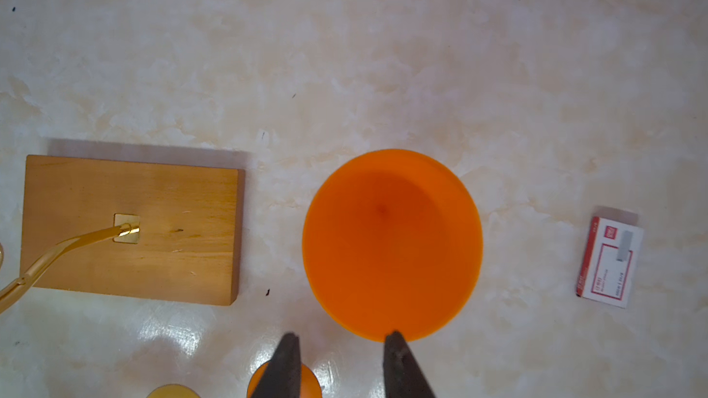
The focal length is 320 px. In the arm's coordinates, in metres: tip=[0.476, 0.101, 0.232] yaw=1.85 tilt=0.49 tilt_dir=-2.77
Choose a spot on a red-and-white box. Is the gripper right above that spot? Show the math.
Red-and-white box: at (613, 244)
Spot straight below the gripper: (351, 229)
Error right in the picture ≈ 0.237 m
Error up in the picture ≈ -0.008 m
Picture right, in the arm's axes = (cos(yaw), sin(yaw)) = (cos(1.85), sin(1.85)) = (-0.276, 0.961)
Picture up, in the arm's axes = (-sin(yaw), cos(yaw)) = (-0.961, -0.276)
Move = error right * picture right + error up * picture up = 0.237 * (-0.276, 0.961) + (-0.008) * (-0.961, -0.276) = (-0.058, 0.230) m
Goal = tip + move = (0.476, 0.101) + (-0.058, 0.230) = (0.418, 0.331) m
Length of the move = sqrt((-0.058)^2 + 0.230^2) = 0.237 m
Lined up (within 0.02 m)? 0.237 >= 0.02, so no
